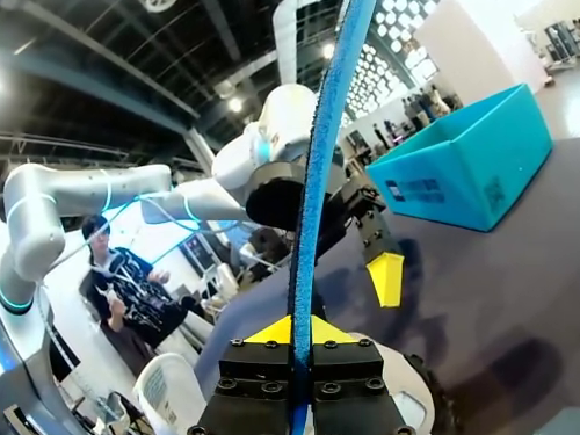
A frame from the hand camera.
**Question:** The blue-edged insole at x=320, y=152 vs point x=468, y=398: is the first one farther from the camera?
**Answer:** No

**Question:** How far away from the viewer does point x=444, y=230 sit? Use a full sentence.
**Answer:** The camera sees point x=444, y=230 at a depth of 14.1 inches.

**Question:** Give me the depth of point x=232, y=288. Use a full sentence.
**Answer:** Point x=232, y=288 lies at roughly 147.6 inches from the camera.

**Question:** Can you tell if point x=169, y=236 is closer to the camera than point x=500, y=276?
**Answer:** No

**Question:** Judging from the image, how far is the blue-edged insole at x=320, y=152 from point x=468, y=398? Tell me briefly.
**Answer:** Straight-line distance, the blue-edged insole at x=320, y=152 to point x=468, y=398: 8.1 inches.

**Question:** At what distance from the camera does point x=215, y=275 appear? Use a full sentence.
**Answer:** In this image, the depth of point x=215, y=275 is roughly 148.0 inches.

